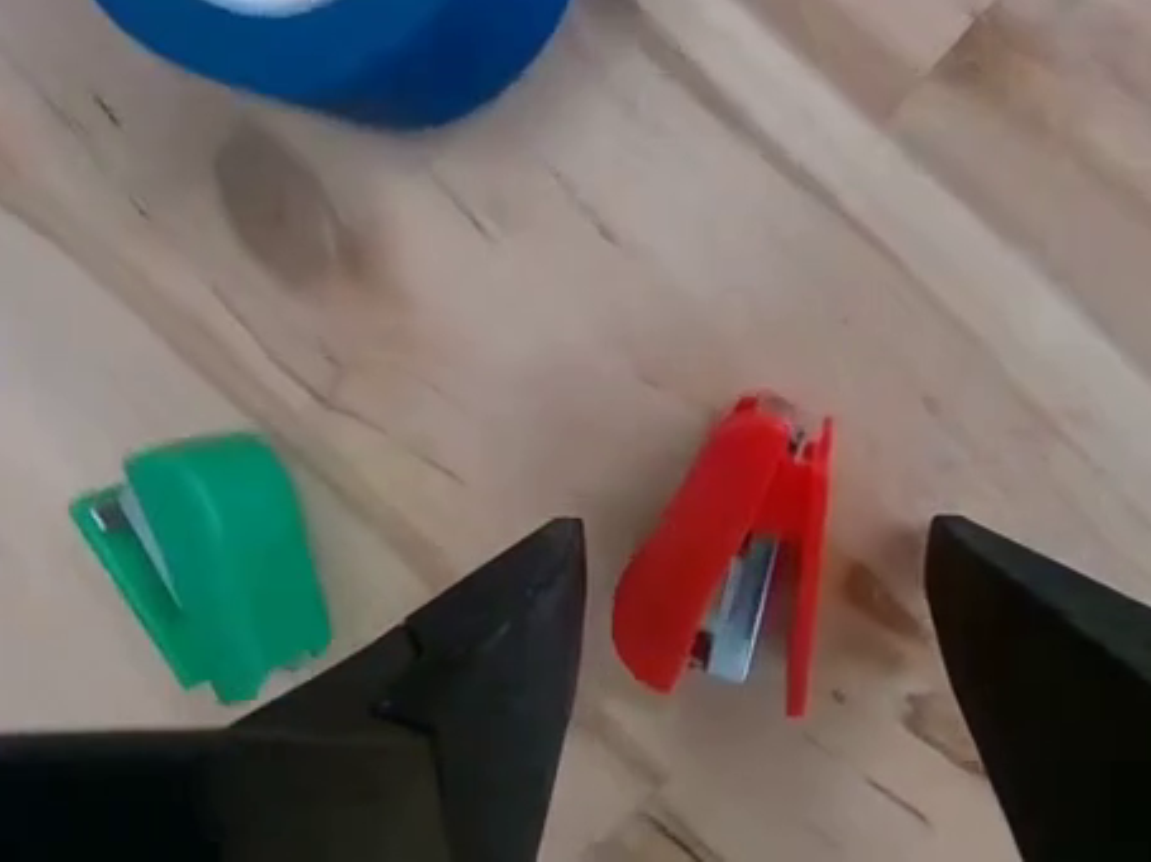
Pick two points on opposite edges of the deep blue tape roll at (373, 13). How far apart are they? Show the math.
Actual size ~ 5.1 cm
Opposite edges: (135, 41), (550, 41)
Apparent size = 550 - 135 = 415 px
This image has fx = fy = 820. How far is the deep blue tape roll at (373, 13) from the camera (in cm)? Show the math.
Depth = focal length * actual size / apparent size = 820 * 5.1 / 415 = 10.1 cm
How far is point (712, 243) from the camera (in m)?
0.11
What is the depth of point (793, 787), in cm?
12.1
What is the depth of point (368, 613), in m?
0.13
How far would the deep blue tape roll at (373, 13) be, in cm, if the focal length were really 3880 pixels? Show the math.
Depth = focal length * actual size / apparent size = 3880 * 5.1 / 415 = 47.7 cm
